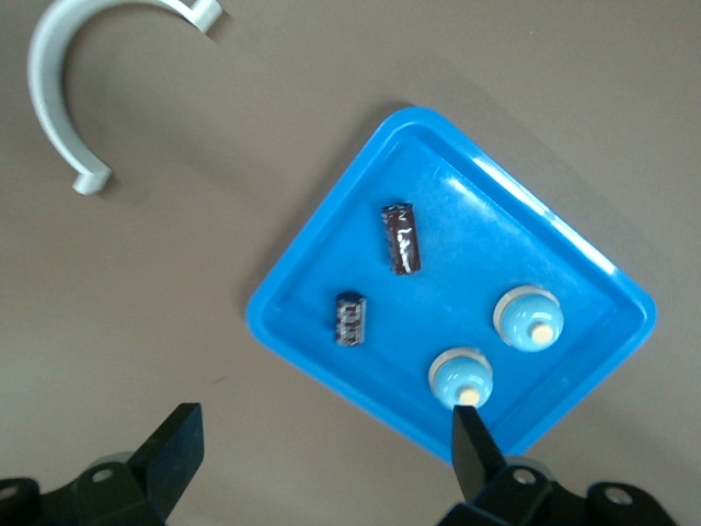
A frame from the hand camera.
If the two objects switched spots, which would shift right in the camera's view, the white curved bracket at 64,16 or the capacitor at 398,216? The white curved bracket.
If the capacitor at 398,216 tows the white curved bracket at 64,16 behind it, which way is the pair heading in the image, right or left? Right.
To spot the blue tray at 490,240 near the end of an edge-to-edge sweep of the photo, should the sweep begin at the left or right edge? Left.
